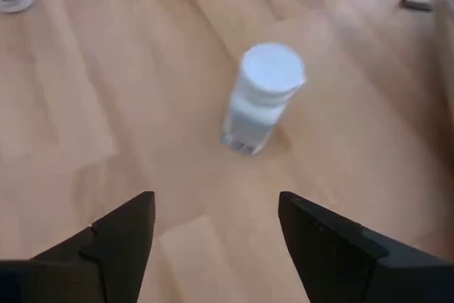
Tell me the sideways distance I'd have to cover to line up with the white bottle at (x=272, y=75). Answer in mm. 38 millimeters right
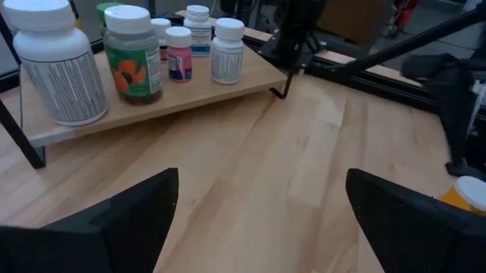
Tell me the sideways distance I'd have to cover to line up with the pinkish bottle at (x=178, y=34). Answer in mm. 107 millimeters left
